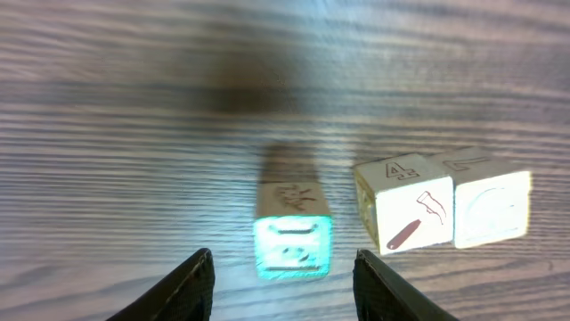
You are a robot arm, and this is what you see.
- Relative to the gripper, is the pale block at (492, 179) on the left? Yes or no?
- no
- Determine if the cream hammer-picture cube at (404, 185) is positioned left of the end effector. Yes or no?
- no
